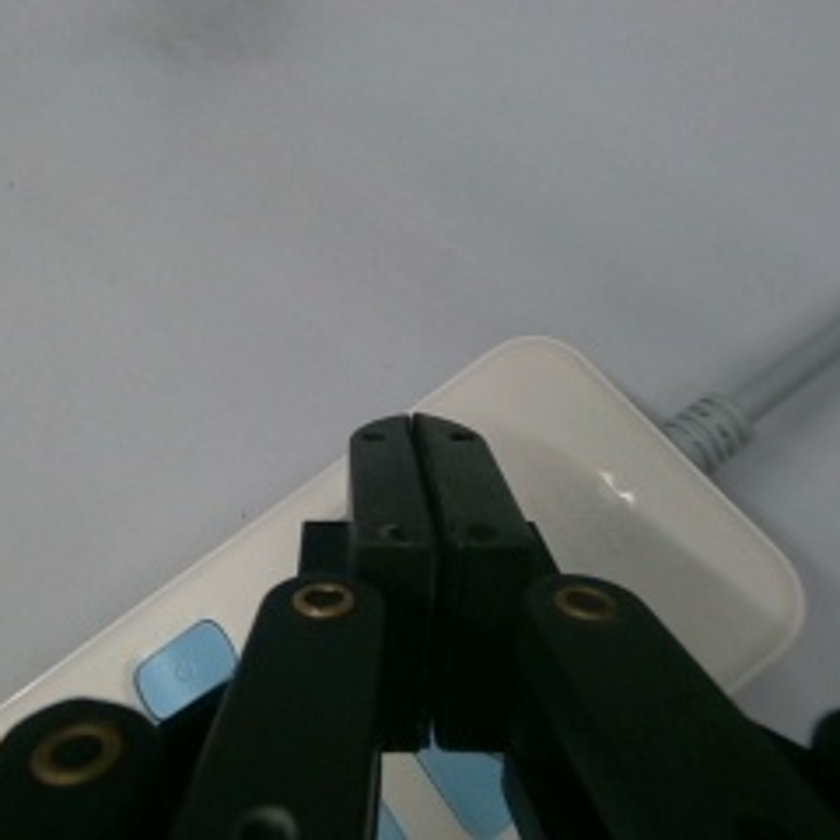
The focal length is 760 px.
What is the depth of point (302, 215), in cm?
20.0
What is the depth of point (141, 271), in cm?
20.3
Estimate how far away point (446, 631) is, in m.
0.08
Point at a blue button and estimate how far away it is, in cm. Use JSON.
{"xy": [190, 663], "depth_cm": 13.2}
